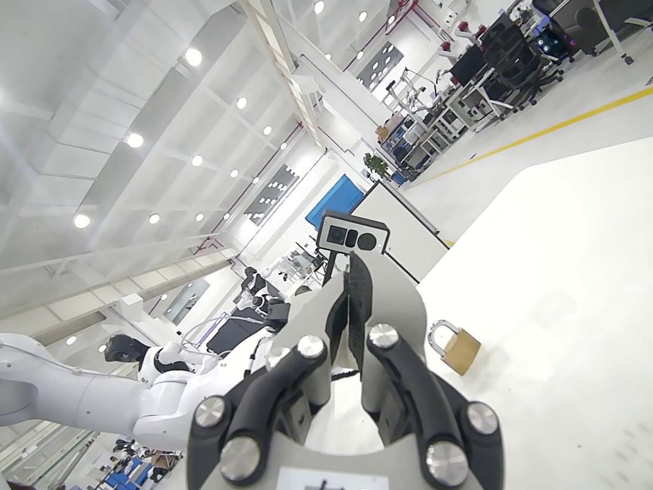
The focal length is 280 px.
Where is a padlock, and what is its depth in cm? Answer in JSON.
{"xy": [460, 350], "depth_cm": 31.5}
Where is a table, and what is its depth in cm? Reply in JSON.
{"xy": [574, 233], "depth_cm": 31.1}
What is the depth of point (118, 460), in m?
3.99
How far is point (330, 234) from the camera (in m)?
0.26
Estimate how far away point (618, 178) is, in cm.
30.6
